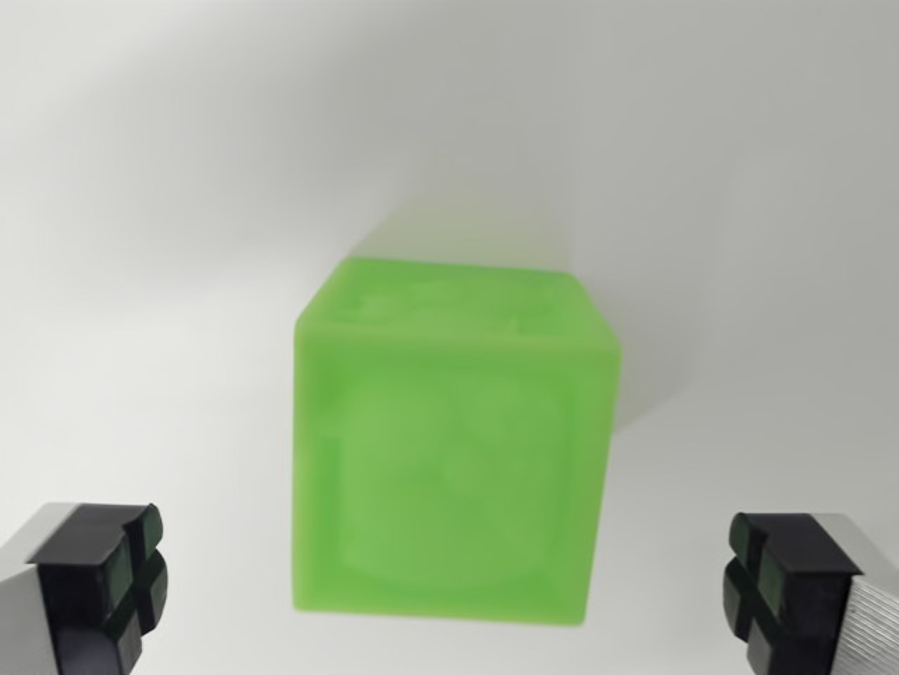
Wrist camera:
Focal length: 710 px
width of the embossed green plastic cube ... 5.2cm.
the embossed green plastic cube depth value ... 11.7cm.
